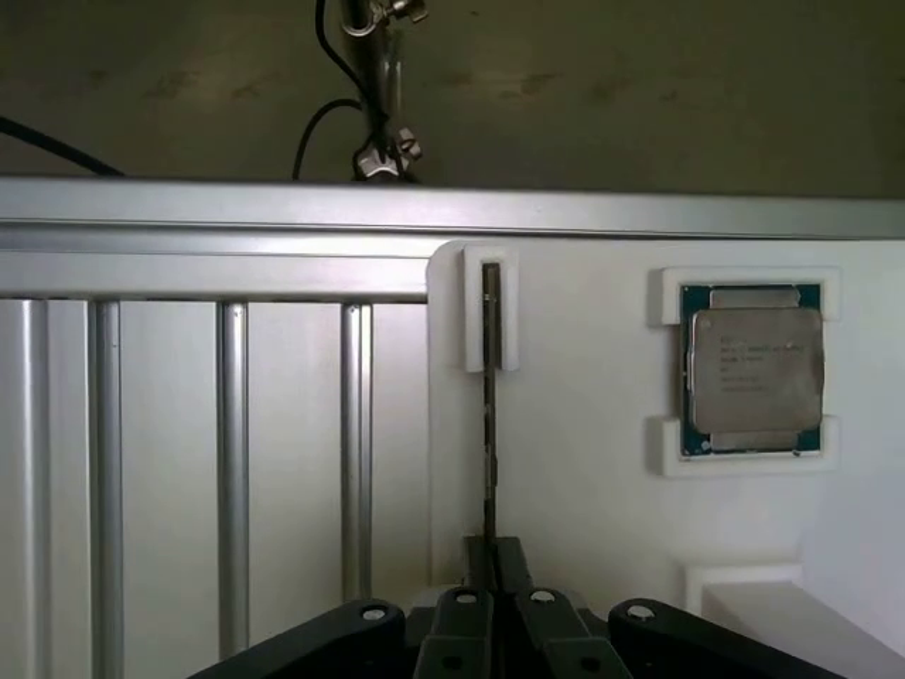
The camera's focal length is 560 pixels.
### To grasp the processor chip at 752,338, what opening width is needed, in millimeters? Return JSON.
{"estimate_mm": 43}

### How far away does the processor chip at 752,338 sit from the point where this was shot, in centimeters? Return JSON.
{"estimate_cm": 16.5}

